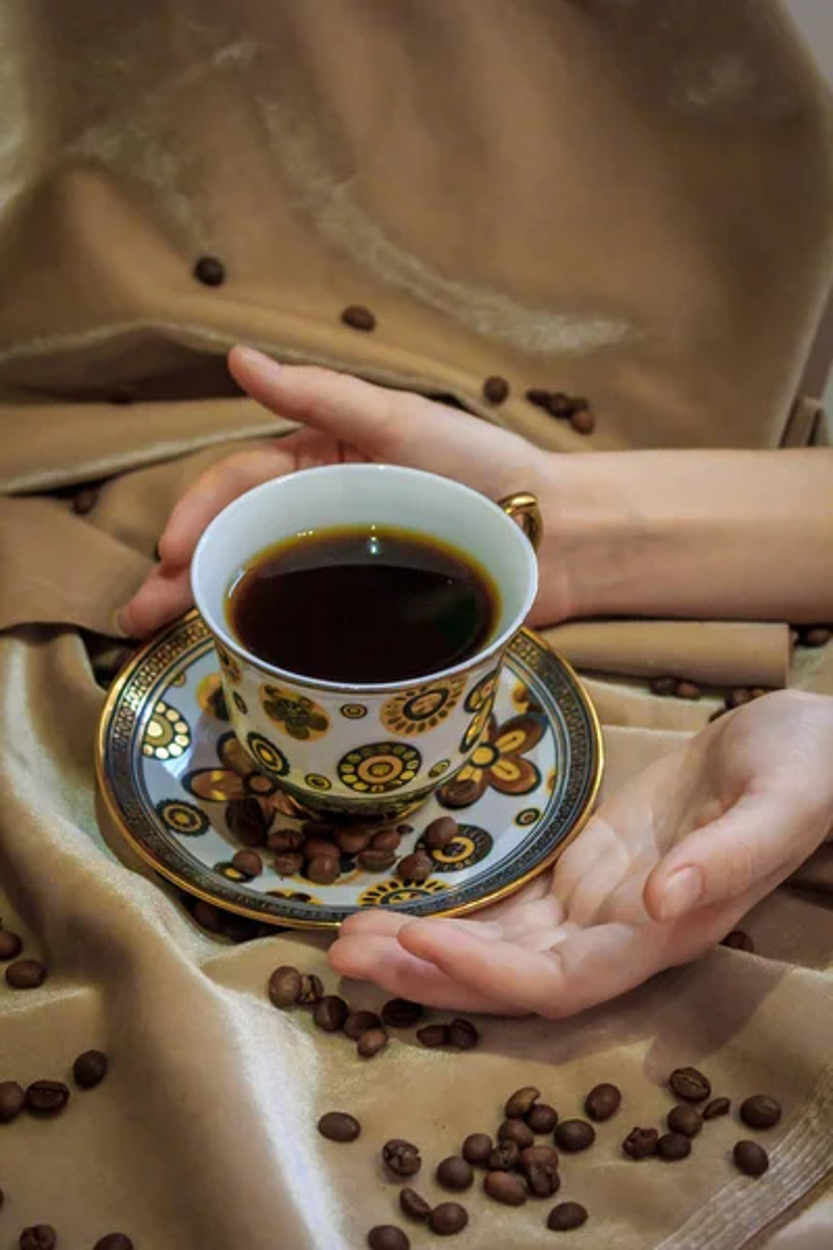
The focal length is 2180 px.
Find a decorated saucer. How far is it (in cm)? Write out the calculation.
Pixel: (213, 784)
Edge pixels: (101, 780), (592, 801)
Apparent span = √((592 - 101)² + (801 - 780)²) = 491 px
Real span ≈ 14.6 cm
Depth = focal length · real span / apparent span = 2180 · 14.6 / 491 = 64.8 cm
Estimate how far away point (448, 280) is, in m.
0.825
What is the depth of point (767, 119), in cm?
78.2
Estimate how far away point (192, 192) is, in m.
0.796
